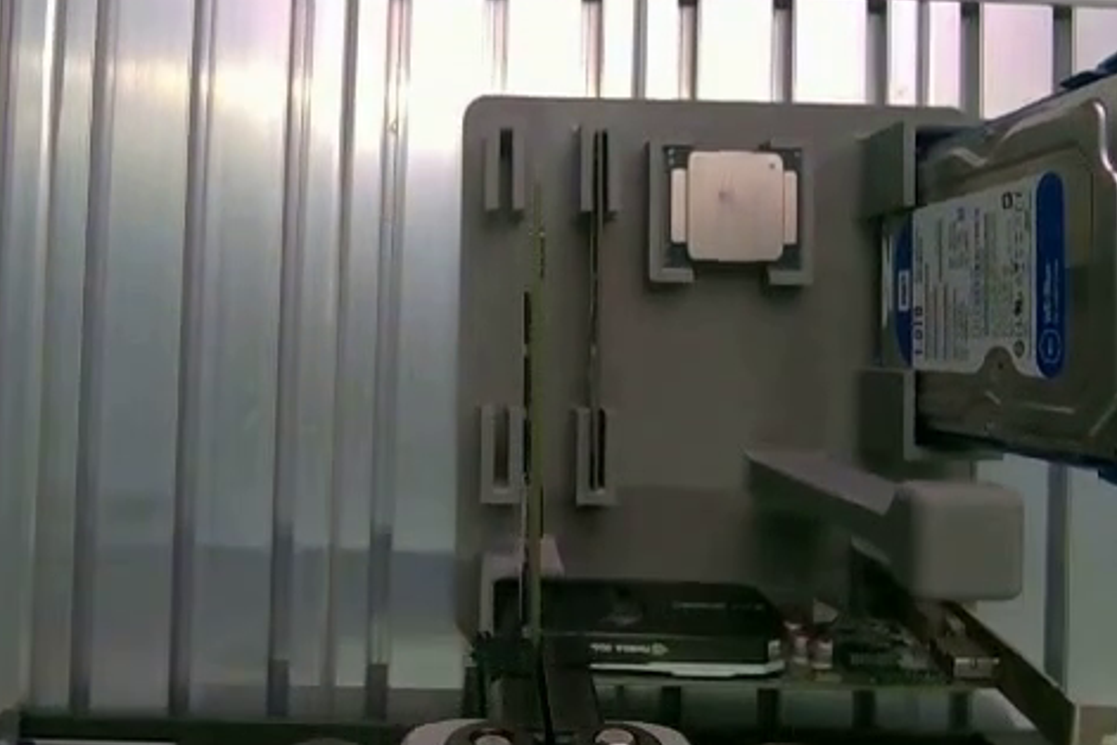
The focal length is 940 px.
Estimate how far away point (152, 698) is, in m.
0.37
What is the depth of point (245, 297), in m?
0.38
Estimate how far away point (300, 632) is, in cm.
37.4
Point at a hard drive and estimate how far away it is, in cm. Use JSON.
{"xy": [1051, 304], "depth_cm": 26.2}
